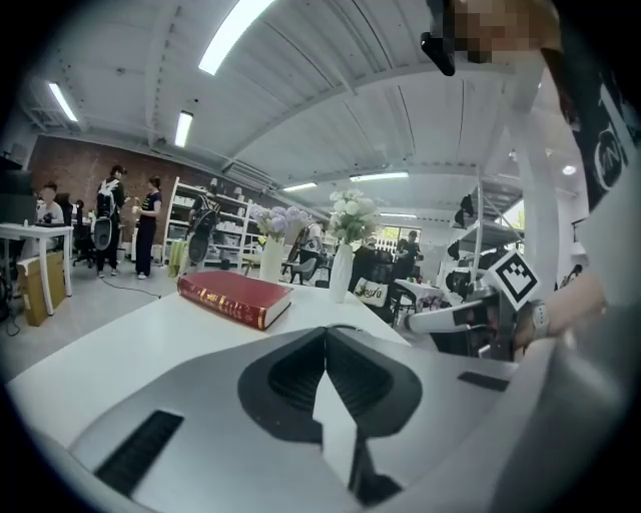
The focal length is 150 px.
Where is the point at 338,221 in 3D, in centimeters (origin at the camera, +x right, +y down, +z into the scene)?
(5.0, -11.2, 48.8)

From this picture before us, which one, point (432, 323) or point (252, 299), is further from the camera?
point (252, 299)

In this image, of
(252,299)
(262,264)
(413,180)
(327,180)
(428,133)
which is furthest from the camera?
(327,180)

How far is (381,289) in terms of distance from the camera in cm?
160.1

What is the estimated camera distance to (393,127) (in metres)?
1.720

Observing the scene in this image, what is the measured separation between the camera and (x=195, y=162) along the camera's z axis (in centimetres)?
280.2

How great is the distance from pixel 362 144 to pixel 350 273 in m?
2.772

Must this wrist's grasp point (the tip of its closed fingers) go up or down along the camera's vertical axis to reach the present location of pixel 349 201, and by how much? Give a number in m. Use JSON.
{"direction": "up", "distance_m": 0.202}

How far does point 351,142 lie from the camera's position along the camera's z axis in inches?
90.62

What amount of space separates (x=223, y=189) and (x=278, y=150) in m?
1.891

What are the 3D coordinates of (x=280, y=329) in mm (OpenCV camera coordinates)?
(-88, 154, 293)

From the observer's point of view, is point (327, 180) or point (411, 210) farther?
point (411, 210)

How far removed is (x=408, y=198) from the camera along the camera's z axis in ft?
13.033

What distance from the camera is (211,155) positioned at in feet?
9.497

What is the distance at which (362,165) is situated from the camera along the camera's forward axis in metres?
2.982

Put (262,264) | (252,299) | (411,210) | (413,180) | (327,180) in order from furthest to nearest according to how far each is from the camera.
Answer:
(411,210), (327,180), (413,180), (262,264), (252,299)

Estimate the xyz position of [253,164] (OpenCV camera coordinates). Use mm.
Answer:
(-1838, -2437, 3471)

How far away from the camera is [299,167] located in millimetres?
3481

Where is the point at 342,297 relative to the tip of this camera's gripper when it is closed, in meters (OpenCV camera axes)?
(0.061, 0.094, 0.419)

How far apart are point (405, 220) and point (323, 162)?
10.707ft

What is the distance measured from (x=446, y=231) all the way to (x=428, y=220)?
71.3cm

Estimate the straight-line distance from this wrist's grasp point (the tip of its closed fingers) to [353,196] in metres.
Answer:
0.398

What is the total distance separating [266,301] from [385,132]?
2780mm

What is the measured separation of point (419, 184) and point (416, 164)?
807 mm

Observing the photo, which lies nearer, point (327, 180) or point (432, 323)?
point (432, 323)

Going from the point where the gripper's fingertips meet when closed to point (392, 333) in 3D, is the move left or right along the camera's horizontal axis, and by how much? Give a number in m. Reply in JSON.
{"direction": "right", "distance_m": 0.171}

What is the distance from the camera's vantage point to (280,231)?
49.1cm
